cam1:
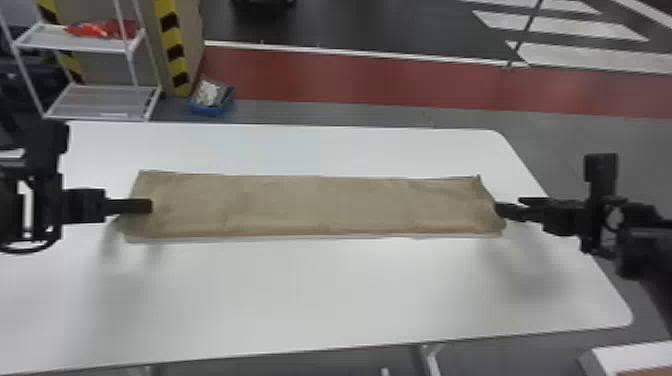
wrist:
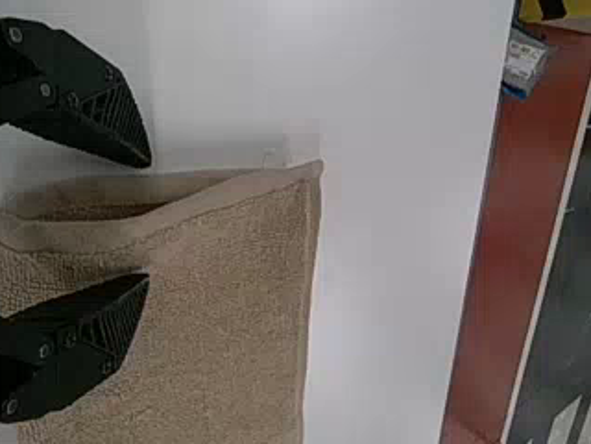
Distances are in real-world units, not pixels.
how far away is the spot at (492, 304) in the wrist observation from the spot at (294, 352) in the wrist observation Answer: 241.5 cm.
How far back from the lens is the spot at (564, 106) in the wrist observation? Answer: 218.8 cm.
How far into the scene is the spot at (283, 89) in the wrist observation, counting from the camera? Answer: 22.4 cm.
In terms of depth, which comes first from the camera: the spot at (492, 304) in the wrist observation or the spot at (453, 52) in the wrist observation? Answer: The spot at (453, 52) in the wrist observation.
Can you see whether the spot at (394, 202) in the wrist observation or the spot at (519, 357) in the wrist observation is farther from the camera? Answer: The spot at (519, 357) in the wrist observation.
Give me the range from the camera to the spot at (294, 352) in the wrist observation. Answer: 29.2 cm.
